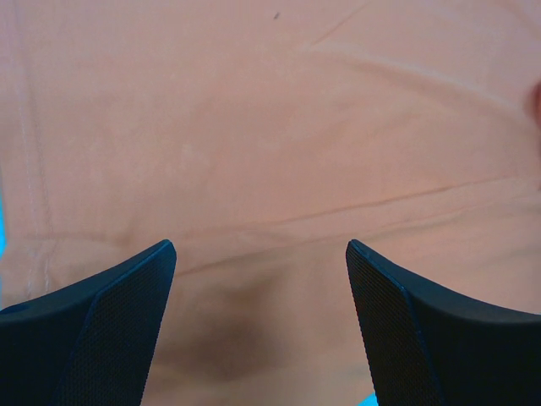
The point at (456, 236) or the point at (285, 280): which one is nearer the camera? Tell me briefly.
The point at (285, 280) is nearer.

Camera-to-point at (269, 191) range? (in m) Tell me briefly.
0.202 m or so.

depth from camera for the point at (419, 134)
(in m) Tell me briefly.
It's 0.247 m away.

Are the camera and the point at (272, 128) less than 0.1 m apart? Yes or no?
no

Find the depth of the point at (152, 354). (in m) Tell me briefly.
Its depth is about 0.124 m.

